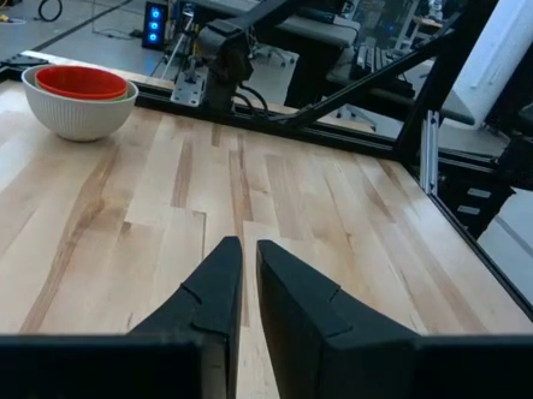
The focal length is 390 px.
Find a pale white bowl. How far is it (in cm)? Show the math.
Position in the image: (83, 120)
Opposite edges: (26, 98), (127, 115)
Apparent size = √((127 − 26)² + (115 − 98)²) = 102 px
Actual size ≈ 12.5 cm
Depth = focal length × actual size ÷ apparent size = 390 × 12.5 ÷ 102 = 47.8 cm
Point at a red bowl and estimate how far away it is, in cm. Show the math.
Position in the image: (78, 82)
Opposite edges: (36, 79), (127, 86)
Apparent size = √((127 − 36)² + (86 − 79)²) = 91 px
Actual size ≈ 12.1 cm
Depth = focal length × actual size ÷ apparent size = 390 × 12.1 ÷ 91 = 51.9 cm
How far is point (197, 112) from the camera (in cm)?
69.2
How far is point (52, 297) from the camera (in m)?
0.313
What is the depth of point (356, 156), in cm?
70.6
